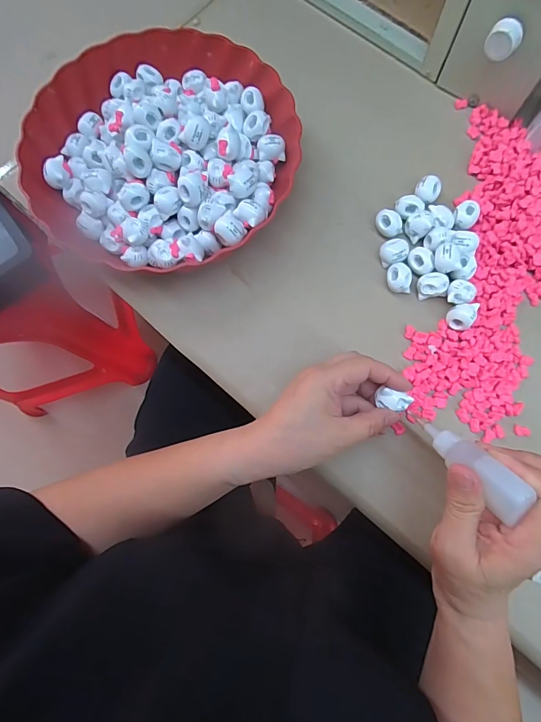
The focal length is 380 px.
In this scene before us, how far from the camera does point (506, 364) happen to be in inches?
12.80

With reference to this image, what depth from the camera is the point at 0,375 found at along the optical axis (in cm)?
104.4

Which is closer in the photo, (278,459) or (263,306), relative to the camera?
(278,459)

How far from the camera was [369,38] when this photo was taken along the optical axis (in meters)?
0.406

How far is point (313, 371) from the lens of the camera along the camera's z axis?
278 mm

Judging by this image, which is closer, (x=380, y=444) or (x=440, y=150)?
(x=380, y=444)

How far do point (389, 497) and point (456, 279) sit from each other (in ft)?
0.646

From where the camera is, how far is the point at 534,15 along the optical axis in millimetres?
310

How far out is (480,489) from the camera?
22.4 cm

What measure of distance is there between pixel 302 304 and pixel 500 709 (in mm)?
325

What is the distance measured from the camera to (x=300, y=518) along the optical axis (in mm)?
838

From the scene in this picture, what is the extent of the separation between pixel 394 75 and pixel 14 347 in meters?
1.097

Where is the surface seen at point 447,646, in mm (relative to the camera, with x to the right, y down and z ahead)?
(122, 196, 262)

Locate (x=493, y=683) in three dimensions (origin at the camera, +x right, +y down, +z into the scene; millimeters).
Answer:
(148, 213, 252)

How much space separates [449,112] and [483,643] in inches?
18.42

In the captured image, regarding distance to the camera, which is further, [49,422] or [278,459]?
[49,422]

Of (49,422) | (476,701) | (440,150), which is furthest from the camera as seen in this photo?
(49,422)

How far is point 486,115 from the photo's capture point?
15.03 inches

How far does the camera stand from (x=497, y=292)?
1.106 ft

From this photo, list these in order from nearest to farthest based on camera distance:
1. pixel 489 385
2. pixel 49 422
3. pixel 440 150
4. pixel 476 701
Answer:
pixel 476 701 → pixel 489 385 → pixel 440 150 → pixel 49 422

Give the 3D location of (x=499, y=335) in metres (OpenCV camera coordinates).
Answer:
(0.199, -0.022, 0.331)

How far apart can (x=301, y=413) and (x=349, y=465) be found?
0.083 metres

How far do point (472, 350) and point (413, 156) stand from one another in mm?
210
